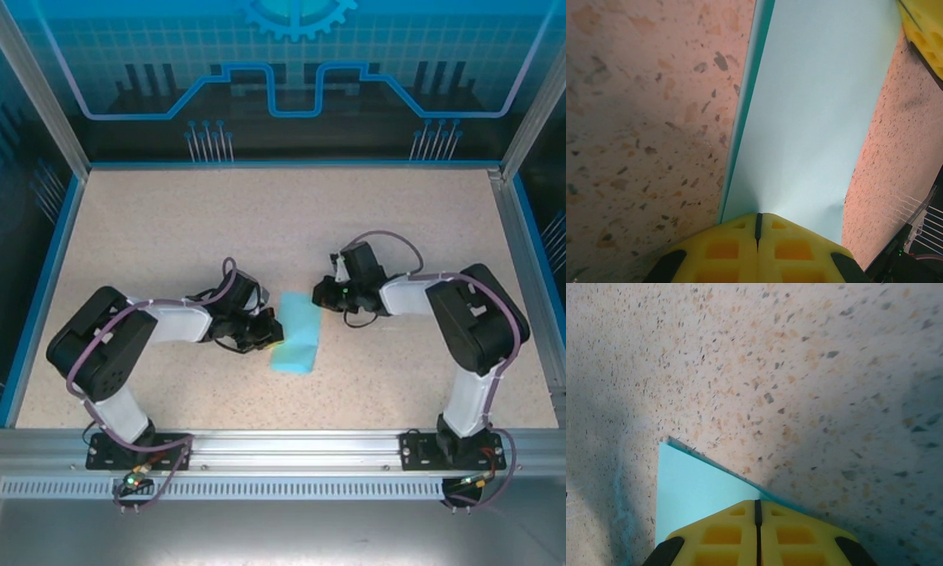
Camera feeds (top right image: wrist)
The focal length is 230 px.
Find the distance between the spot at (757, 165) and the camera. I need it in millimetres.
82 mm

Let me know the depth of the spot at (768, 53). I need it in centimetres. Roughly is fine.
7 cm

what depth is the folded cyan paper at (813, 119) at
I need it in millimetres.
96 mm

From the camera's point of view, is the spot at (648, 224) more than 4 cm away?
Yes

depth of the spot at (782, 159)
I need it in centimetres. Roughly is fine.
9 cm

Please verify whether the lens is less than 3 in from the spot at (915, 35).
No

